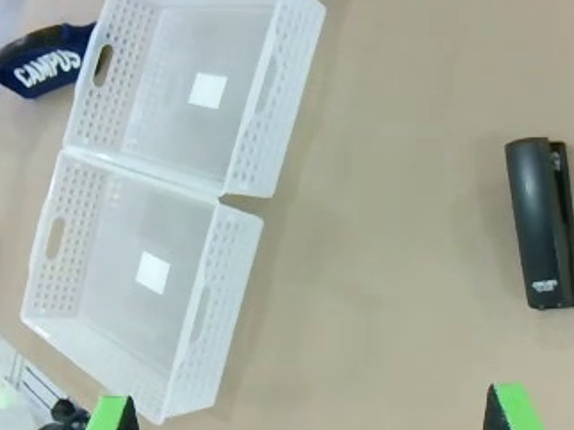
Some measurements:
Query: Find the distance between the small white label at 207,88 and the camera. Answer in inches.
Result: Approx. 27.2 inches
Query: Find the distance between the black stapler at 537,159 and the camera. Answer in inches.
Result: Approx. 16.0 inches
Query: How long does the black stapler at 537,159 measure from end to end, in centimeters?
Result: Approx. 11.4 centimeters
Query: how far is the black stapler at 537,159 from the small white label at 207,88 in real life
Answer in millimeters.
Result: Approx. 397 millimeters
